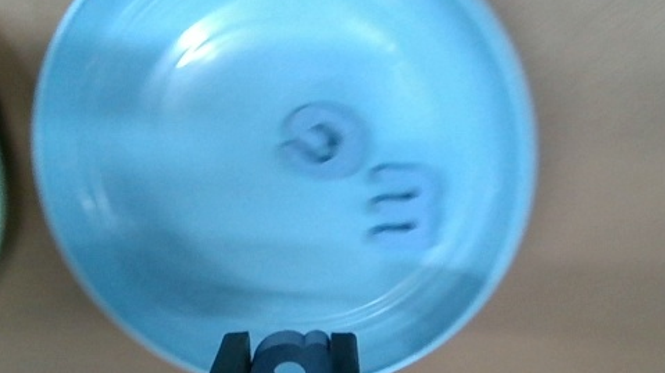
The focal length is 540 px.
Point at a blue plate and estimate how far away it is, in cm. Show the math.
Location: (185, 175)
Edges: (32, 128), (537, 149)
Size in pixels = √((537 − 32)² + (149 − 128)²) = 505 px
True size ≈ 20.2 cm
Distance = focal length × true size / size in pixels = 540 × 20.2 / 505 = 21.6 cm
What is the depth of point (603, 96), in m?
0.214
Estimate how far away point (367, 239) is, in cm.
23.0
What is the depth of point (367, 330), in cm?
23.3
